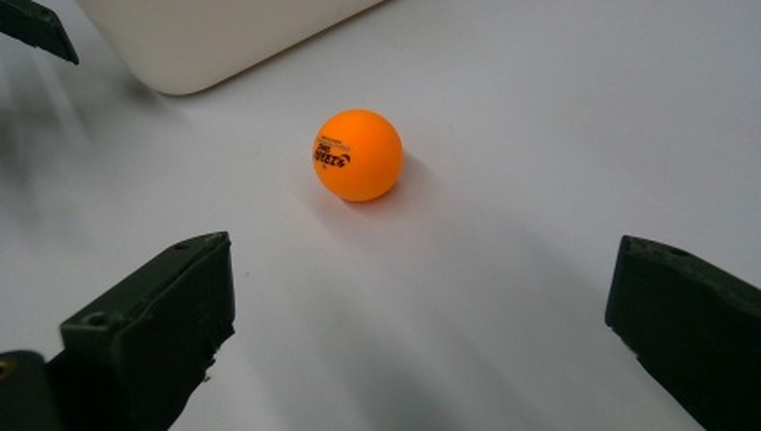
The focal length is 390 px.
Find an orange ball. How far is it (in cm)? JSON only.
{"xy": [358, 153], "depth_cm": 15.7}
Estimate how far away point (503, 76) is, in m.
0.229
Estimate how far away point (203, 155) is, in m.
0.217
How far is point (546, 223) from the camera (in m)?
0.166
